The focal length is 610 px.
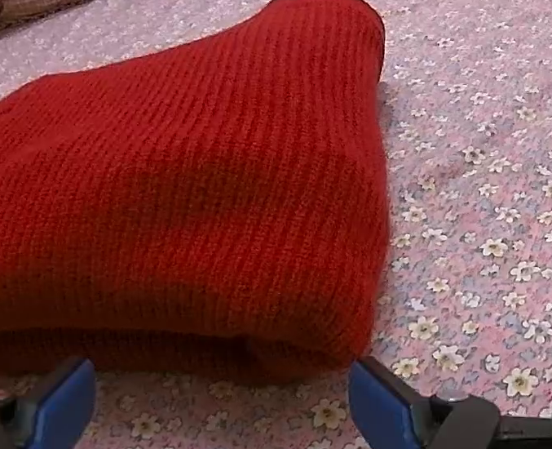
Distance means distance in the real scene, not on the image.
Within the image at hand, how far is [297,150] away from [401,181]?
0.104 metres

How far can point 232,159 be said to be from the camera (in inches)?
7.98

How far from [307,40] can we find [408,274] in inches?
4.55

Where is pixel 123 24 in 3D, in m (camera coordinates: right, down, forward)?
(-0.156, -0.210, 0.596)

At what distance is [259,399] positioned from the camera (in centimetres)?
22.0

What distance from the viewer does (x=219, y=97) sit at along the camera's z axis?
0.231 metres

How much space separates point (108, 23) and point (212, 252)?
1.655 feet

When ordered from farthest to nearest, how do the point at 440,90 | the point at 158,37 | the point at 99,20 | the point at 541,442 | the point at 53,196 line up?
the point at 99,20 → the point at 158,37 → the point at 440,90 → the point at 53,196 → the point at 541,442

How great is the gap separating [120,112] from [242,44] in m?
0.067

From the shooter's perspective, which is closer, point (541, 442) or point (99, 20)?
point (541, 442)

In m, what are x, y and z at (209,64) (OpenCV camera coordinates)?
(-0.029, -0.070, 0.258)

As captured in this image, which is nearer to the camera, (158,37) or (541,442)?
(541,442)

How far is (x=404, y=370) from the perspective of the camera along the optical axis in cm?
21.5

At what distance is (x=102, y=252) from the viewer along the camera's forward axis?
0.196 metres

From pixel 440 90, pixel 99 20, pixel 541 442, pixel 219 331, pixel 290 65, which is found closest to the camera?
pixel 541 442

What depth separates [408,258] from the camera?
0.847 ft

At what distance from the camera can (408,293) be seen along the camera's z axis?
0.243 m

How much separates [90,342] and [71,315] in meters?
0.033

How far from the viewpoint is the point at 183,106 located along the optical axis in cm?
23.0

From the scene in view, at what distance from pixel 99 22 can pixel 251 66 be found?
442 mm

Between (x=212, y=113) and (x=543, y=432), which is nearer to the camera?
(x=543, y=432)

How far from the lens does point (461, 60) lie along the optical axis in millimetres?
375

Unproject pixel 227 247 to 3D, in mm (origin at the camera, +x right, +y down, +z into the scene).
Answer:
(-15, 7, 191)
